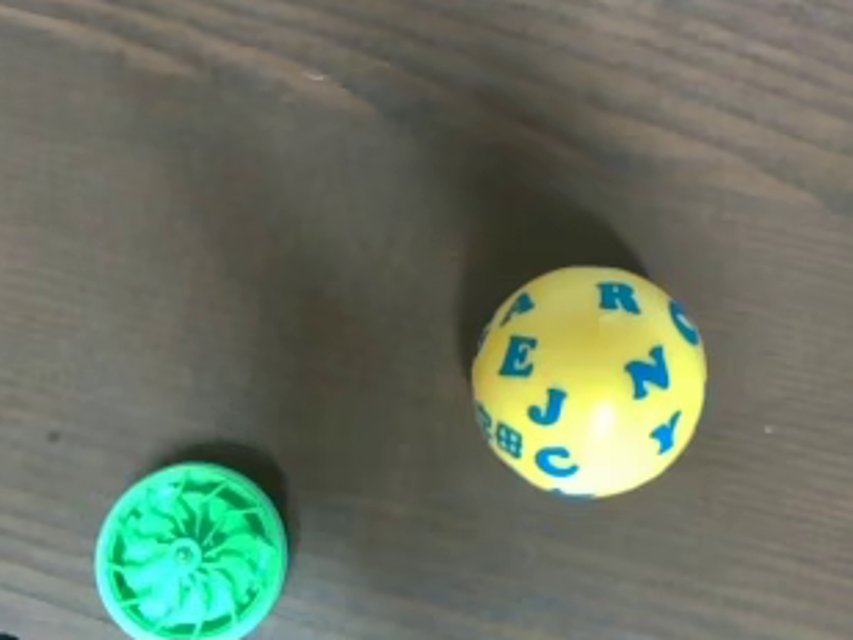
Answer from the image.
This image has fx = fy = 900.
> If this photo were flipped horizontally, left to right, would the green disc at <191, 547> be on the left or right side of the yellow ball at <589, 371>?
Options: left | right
right
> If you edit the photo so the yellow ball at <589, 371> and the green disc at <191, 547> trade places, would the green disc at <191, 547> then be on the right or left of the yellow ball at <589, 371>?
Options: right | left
right
